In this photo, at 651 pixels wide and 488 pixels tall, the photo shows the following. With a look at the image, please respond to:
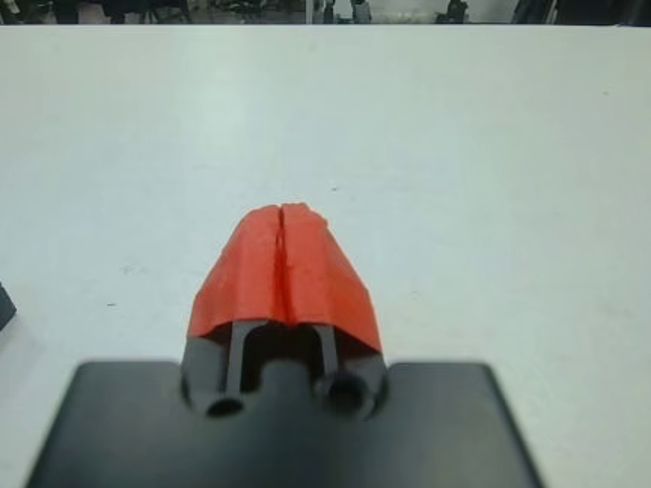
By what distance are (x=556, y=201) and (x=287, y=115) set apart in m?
0.206

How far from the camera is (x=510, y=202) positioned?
0.857 ft

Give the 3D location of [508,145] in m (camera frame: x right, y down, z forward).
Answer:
(0.124, -0.067, 0.324)

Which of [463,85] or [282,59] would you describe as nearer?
[463,85]

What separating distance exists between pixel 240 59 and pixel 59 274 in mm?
389

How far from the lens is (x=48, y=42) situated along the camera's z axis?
0.592 m

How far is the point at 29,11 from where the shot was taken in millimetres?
2446

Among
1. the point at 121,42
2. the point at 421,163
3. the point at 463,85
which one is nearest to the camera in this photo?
the point at 421,163

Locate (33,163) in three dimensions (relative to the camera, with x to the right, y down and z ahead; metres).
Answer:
(-0.200, -0.056, 0.291)

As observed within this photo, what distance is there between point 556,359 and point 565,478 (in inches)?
1.84

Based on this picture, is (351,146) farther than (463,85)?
No

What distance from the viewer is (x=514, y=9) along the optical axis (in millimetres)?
2974

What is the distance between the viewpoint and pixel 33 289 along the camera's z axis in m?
0.189

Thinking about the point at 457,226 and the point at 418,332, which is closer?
the point at 418,332

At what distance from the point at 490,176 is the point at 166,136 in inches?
8.96

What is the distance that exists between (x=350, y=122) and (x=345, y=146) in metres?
0.045

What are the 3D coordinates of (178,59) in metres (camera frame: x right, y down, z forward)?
(-0.171, -0.215, 0.516)

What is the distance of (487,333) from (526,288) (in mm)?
36

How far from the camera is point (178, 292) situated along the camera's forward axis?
0.191m

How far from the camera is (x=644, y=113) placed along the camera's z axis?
0.378 metres

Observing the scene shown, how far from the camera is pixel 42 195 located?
0.257 m

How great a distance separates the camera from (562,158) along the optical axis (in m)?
0.308

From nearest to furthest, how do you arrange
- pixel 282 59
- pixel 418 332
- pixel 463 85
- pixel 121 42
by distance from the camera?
pixel 418 332, pixel 463 85, pixel 282 59, pixel 121 42
